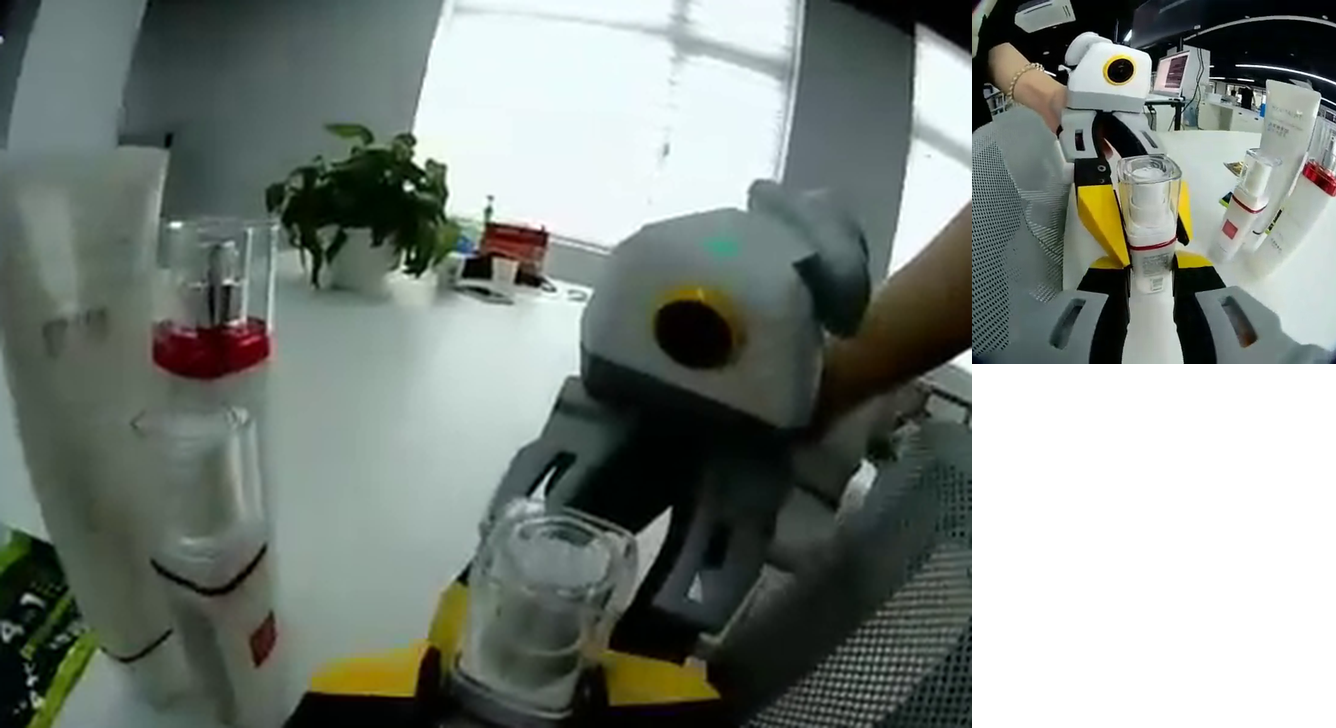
Prompt: Looking at this photo, what's the depth of point (211, 125)?
Response: 259.7 centimeters

Prompt: Compute the depth difference, the white table near (385, 415) minus the tall red-banded bottle near (211, 330).
Response: 28.7 centimeters

Prompt: please estimate depth for the potted plant near (366, 208)
Response: 88.7 centimeters

Prompt: Tell me how far into the scene the short pump bottle near (211, 547) sits, measured from the camera.
Response: 10.6 centimeters

Prompt: If I'm looking through this camera, how far away is point (618, 6)?
Response: 204.6 centimeters

Prompt: What's the length of the vector from the white table near (385, 415) to the tall red-banded bottle near (211, 330)?
Response: 29.2 centimeters

